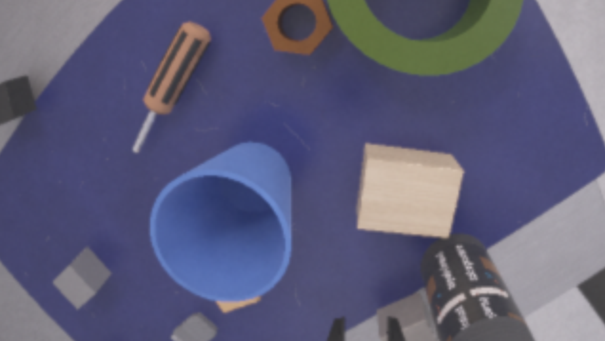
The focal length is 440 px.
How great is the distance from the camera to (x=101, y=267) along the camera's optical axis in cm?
35.5

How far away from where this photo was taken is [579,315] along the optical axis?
4.126 feet

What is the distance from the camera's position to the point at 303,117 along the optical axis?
0.987 feet

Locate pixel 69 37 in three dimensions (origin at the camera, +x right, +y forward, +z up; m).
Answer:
(-0.183, 0.300, 0.106)

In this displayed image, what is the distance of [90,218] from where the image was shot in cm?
34.5

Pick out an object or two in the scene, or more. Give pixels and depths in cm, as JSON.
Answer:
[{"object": "nut", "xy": [274, 21], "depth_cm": 26.2}, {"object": "cup", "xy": [227, 223], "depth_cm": 30.3}, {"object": "block", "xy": [408, 191], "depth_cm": 27.2}, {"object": "plug", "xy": [195, 332], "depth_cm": 36.3}, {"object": "screwdriver", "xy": [174, 73], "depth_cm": 27.7}]

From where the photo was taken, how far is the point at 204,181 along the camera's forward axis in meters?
0.289

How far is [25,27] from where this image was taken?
0.299 m

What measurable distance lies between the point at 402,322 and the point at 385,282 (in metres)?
0.037

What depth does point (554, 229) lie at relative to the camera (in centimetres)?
30.9

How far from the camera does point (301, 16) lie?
0.916ft

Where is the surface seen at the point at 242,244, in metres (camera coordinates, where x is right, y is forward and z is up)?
(-0.040, 0.287, -0.049)
